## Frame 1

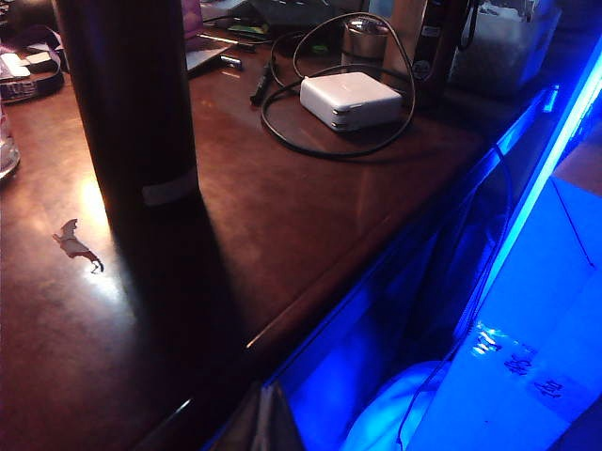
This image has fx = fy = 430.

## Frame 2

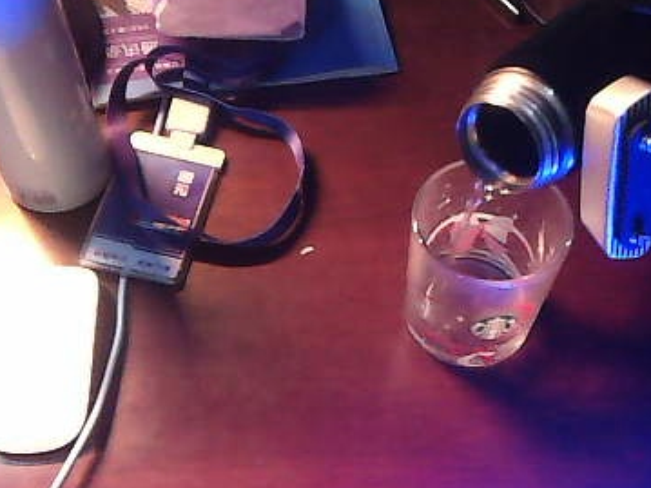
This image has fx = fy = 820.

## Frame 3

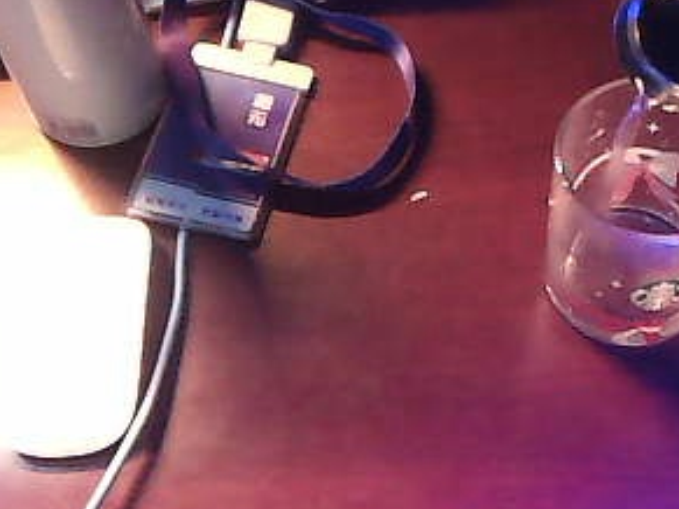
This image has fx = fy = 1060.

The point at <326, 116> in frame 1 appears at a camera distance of 42 centimetres.
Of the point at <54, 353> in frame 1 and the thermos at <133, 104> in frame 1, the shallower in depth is the point at <54, 353> in frame 1.
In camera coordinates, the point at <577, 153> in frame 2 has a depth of 36 centimetres.
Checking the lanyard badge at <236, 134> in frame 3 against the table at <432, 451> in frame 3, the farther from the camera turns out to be the lanyard badge.
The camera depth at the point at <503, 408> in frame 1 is 44 centimetres.
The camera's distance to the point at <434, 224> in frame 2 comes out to 43 centimetres.
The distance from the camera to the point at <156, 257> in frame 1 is 26 centimetres.
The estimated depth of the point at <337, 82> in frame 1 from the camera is 45 centimetres.
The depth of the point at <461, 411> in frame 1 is 48 centimetres.
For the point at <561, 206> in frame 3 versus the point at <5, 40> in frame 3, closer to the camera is the point at <561, 206> in frame 3.
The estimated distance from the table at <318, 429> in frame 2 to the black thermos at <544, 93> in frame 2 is 21 centimetres.
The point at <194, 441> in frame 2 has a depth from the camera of 43 centimetres.
